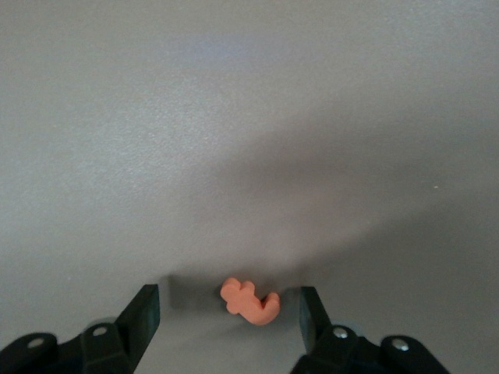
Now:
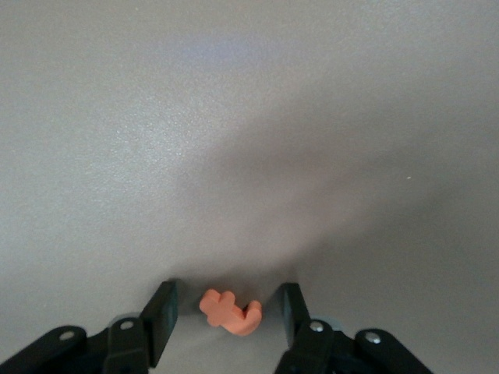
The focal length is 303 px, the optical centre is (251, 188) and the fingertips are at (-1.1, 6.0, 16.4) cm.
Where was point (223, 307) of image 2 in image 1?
[243, 296]
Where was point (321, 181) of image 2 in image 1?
[336, 189]
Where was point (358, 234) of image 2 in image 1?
[376, 238]
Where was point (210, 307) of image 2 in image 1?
[230, 294]
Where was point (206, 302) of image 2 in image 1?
[226, 289]
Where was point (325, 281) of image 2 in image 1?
[343, 281]
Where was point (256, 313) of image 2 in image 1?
[274, 304]
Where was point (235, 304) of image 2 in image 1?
[254, 294]
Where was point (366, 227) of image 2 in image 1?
[384, 233]
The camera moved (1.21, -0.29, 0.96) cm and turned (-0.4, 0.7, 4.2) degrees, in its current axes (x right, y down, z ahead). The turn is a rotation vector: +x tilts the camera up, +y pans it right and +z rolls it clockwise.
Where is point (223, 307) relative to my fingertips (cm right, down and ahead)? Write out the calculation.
Match in image 1: (243, 296)
Lens distortion: small
Corrected for the turn = (243, 296) rotated by (0.4, -0.7, -4.2) degrees = (247, 294)
Disparity in x = 247 − 223 = 24 px
Pixels from centre = 247 − 251 = -4 px
Depth = (focal length × move right − pixels from centre × move ahead) / disparity = (303 × 1.21 − (-4) × 0.96) / 24 = (366.63 − (-3.84)) / 24 = 370.47 / 24 = 15.4 cm
Right of the camera = (x − centre x) × depth / focal length = (223 − 251) × 15.4 / 303 = -1.4 cm
Down from the camera = (y − centre y) × depth / focal length = (307 − 188) × 15.4 / 303 = 6.0 cm
From the fingertips = (right, down, depth) − fingertips = (-1.4, 6.0, 15.4) − (-1.1, 6.0, 16.4) = (-0.3, 0.0, -1.0) cm
Would the fingertips close on that exact spot? yes
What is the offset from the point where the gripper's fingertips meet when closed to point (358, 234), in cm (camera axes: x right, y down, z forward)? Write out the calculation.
Match in image 1: (376, 238)
Lens distortion: small
Corrected for the turn = (376, 238) rotated by (0.4, -0.7, -4.2) degrees = (375, 226)
Disparity in x = 375 − 358 = 17 px
Pixels from centre = 375 − 251 = 124 px
Depth = (focal length × move right − pixels from centre × move ahead) / disparity = (303 × 1.21 − 124 × 0.96) / 17 = (366.63 − 119.04) / 17 = 247.59 / 17 = 14.6 cm
Right of the camera = (x − centre x) × depth / focal length = (358 − 251) × 14.6 / 303 = 5.2 cm
Down from the camera = (y − centre y) × depth / focal length = (234 − 188) × 14.6 / 303 = 2.2 cm
From the fingertips = (right, down, depth) − fingertips = (5.2, 2.2, 14.6) − (-1.1, 6.0, 16.4) = (6.3, -3.8, -1.8) cm
Would the fingertips close on that exact spot? no
